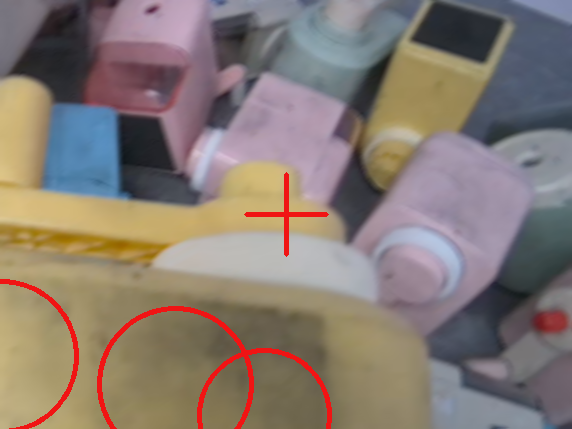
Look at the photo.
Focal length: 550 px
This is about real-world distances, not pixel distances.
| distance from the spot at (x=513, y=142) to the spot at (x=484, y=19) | 6.6 cm |
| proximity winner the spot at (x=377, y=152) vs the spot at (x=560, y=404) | the spot at (x=560, y=404) |
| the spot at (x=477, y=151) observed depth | 30.2 cm |
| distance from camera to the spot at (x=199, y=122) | 33.0 cm |
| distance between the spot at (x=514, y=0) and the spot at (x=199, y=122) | 34.4 cm |
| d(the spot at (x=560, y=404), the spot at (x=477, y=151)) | 11.8 cm |
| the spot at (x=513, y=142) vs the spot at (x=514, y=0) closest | the spot at (x=513, y=142) |
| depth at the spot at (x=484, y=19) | 36.4 cm |
